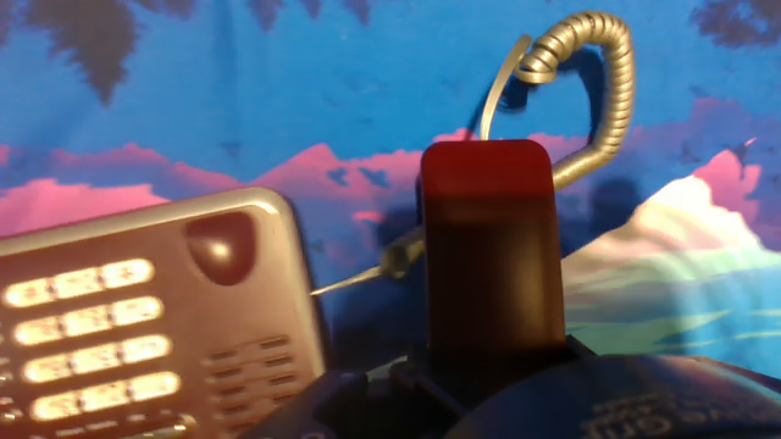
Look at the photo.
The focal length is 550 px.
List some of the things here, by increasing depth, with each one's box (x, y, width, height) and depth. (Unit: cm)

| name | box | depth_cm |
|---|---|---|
| beige coiled cord | [312, 11, 324, 284] | 24.7 |
| corded telephone | [0, 188, 325, 251] | 26.5 |

